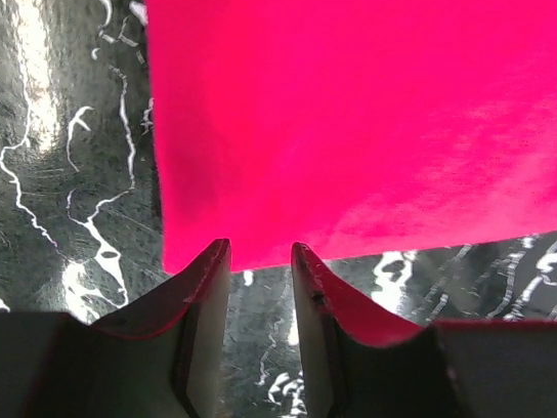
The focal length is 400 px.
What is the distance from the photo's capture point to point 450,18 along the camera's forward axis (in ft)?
0.46

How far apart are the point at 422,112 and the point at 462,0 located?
0.04m

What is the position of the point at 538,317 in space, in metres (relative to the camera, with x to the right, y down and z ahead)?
(0.210, 0.087, 0.328)

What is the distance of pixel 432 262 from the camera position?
9.77 inches

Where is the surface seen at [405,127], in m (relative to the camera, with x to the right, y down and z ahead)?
(0.051, -0.032, 0.160)

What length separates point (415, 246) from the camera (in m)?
0.20

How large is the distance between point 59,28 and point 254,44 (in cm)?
6.3

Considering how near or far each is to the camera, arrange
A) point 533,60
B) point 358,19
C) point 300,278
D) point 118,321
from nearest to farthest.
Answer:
point 118,321
point 300,278
point 358,19
point 533,60

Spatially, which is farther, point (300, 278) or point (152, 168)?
point (152, 168)

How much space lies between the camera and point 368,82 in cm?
14.6

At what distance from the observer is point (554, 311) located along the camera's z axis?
0.33 meters

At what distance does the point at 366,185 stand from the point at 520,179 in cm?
7.5

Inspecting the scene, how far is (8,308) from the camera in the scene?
183 mm

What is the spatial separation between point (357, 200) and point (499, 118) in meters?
0.07

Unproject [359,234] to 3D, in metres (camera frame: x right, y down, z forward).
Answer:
(0.037, 0.011, 0.184)

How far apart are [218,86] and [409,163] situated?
0.09 meters

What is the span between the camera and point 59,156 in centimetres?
14.8

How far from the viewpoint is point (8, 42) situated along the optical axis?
122 mm

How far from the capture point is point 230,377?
26.4 cm

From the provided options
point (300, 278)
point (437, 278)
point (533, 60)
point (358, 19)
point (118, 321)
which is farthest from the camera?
point (437, 278)

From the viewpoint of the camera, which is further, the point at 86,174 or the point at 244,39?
the point at 86,174

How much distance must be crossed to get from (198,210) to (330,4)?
0.290 ft

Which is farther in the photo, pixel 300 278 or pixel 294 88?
pixel 294 88
